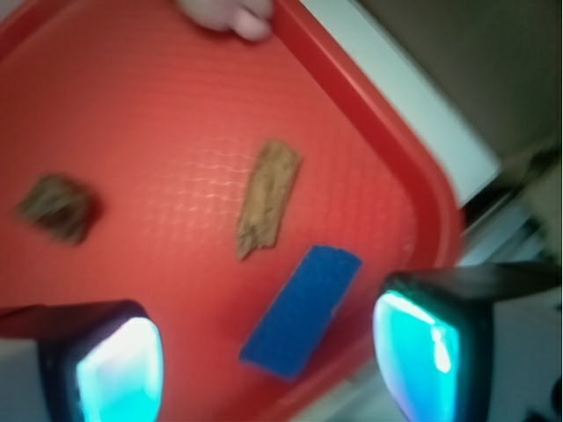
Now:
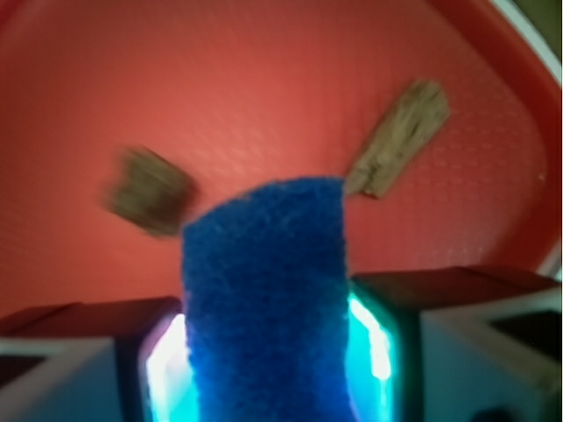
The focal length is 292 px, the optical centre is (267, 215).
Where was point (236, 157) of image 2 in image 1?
[134, 190]
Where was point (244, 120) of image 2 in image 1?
[147, 160]
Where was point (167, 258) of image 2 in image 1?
[66, 263]
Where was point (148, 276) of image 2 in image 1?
[49, 274]
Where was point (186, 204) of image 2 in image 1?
[86, 221]
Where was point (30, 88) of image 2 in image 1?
out of view
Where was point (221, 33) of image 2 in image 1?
[142, 89]
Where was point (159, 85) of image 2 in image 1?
[88, 123]
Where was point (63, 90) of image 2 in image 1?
[20, 115]
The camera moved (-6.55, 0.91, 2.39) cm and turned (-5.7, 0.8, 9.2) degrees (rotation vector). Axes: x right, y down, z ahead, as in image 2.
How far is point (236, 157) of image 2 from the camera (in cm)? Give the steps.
In image 1: (134, 190)
Lens distortion: small
Without the rotation = (134, 190) rotated by (5.7, -0.8, -9.2) degrees = (123, 183)
Parallax in x = 123 − 236 = -113 px
Pixels from centre = 123 − 267 = -144 px
Depth = (focal length × move right − pixels from centre × move ahead) / parallax = (292 × (-6.55) − (-144) × 2.39) / (-113) = (-1912.6 − (-344.16)) / (-113) = -1568.44 / (-113) = 13.9 cm
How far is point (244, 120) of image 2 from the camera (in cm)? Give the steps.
In image 1: (147, 160)
Lens distortion: small
Without the rotation = (147, 160) rotated by (5.7, -0.8, -9.2) degrees = (130, 150)
Parallax in x = 130 − 244 = -114 px
Pixels from centre = 130 − 267 = -137 px
Depth = (focal length × move right − pixels from centre × move ahead) / parallax = (292 × (-6.55) − (-137) × 2.39) / (-114) = (-1912.6 − (-327.43)) / (-114) = -1585.17 / (-114) = 13.9 cm
